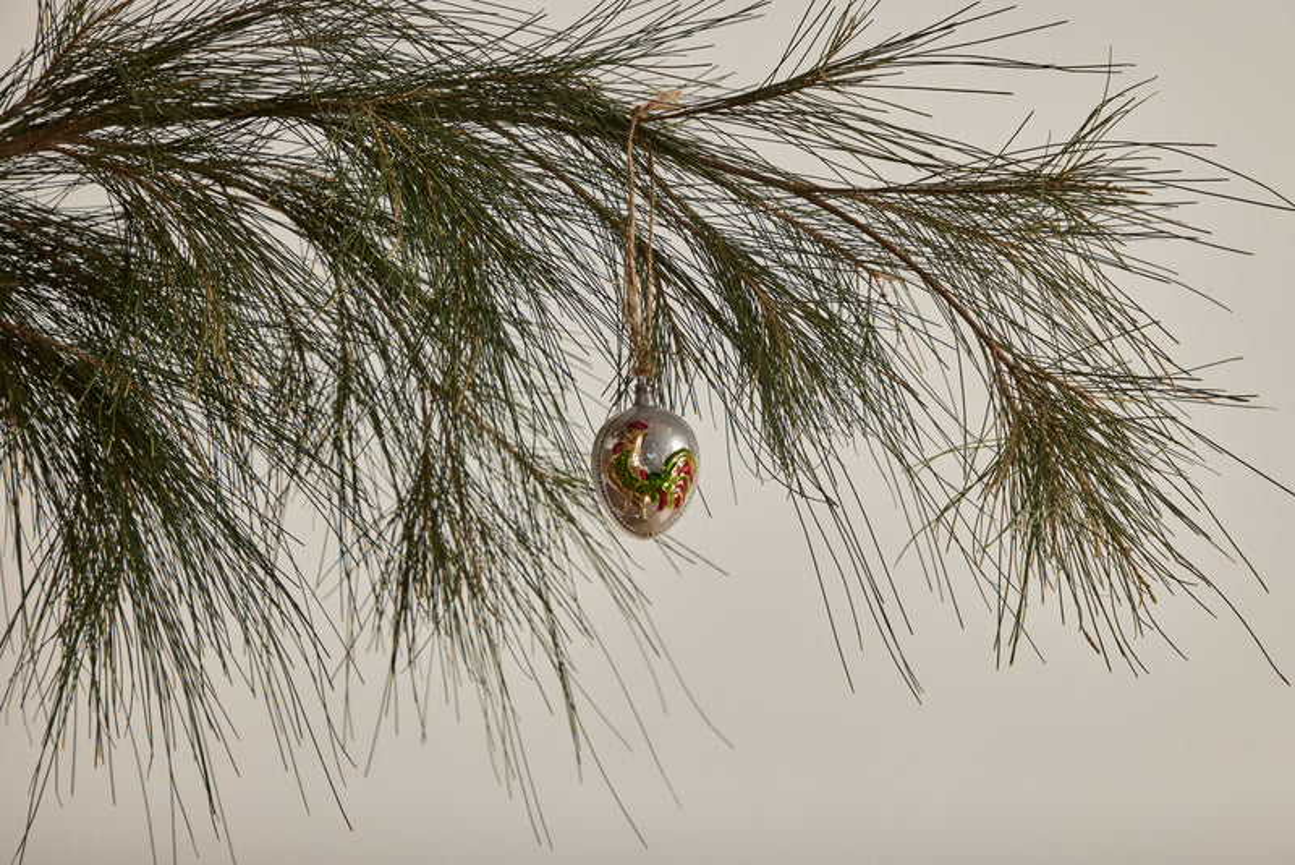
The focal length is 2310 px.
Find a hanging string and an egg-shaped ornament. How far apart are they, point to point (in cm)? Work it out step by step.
Hanging string: at (632, 282), depth: about 91.9 cm
Egg-shaped ornament: at (645, 467), depth: about 94.9 cm
Gap across the image: about 7.4 cm
Depth gap = 94.9 - 91.9 = 3.0 cm
Total distance = sqrt(gap across the image^2 + depth gap^2) = sqrt(7.4^2 + 3.0^2) = 8.0 cm
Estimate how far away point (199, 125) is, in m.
1.00
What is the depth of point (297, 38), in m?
1.06
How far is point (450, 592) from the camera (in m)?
1.07
